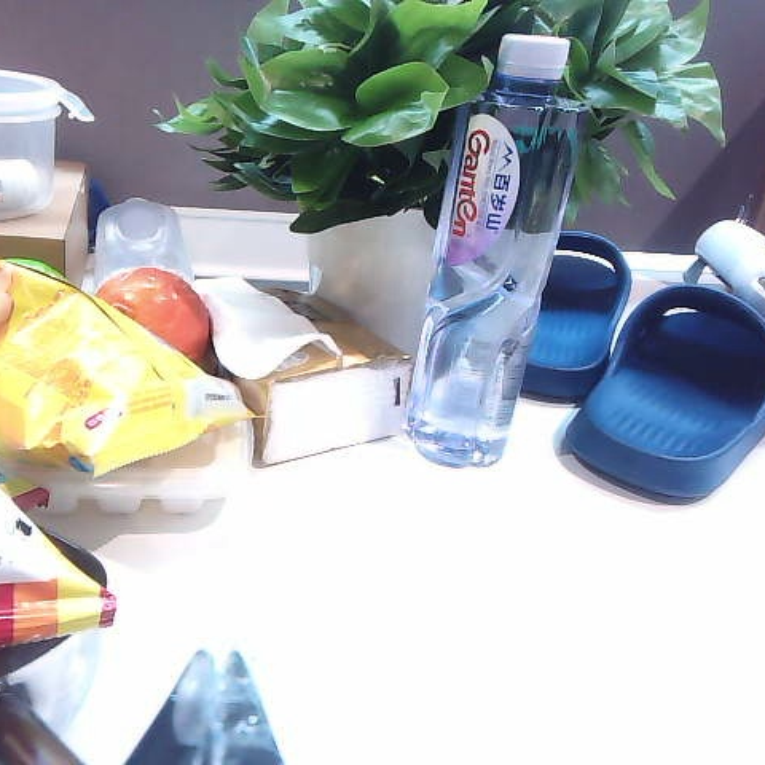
> Quick one: fingertip distance to the plant?
Options: 655 mm | 1320 mm | 325 mm | 2660 mm
325 mm
> Does the yellow snack bag at x=40, y=370 appear on the right-hand side relative to the gripper?
Options: Yes | No
No
> Give me the fingertip distance to the handle at x=5, y=733.
Options: 137 mm | 223 mm | 84 mm
137 mm
> how much further does the gripper need to advance to be level with the yellow snack bag at x=40, y=370
Options: 125 mm | 203 mm | 77 mm | 329 mm
203 mm
